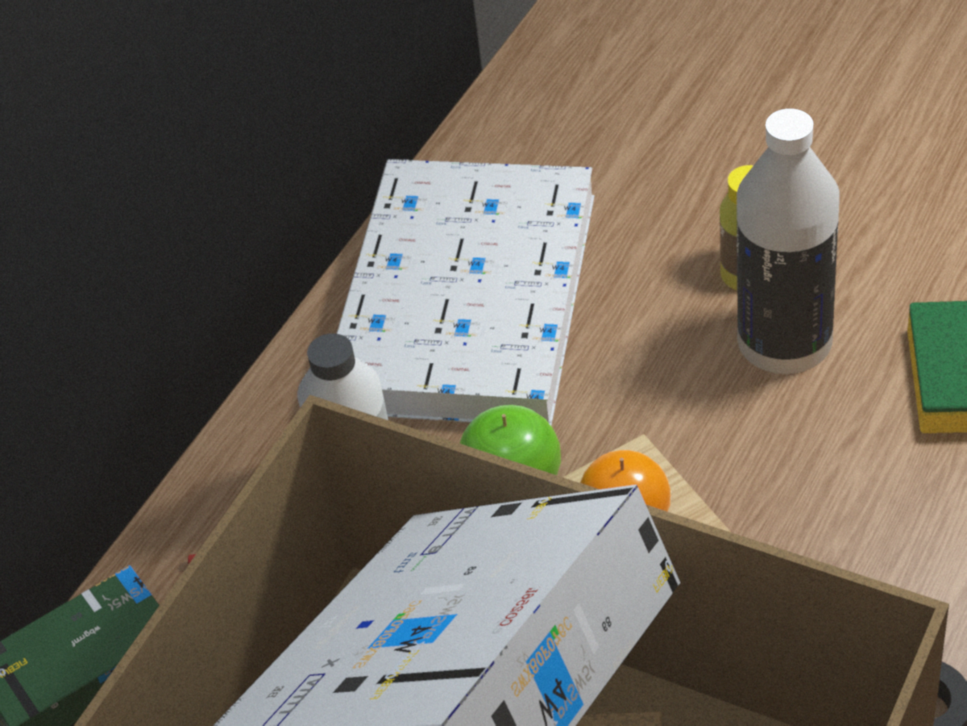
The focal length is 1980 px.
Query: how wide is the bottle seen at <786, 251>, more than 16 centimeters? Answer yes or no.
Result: no
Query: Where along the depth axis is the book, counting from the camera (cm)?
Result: about 146 centimeters
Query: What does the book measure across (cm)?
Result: about 17 centimeters
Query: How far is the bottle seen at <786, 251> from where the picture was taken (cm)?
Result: about 132 centimeters
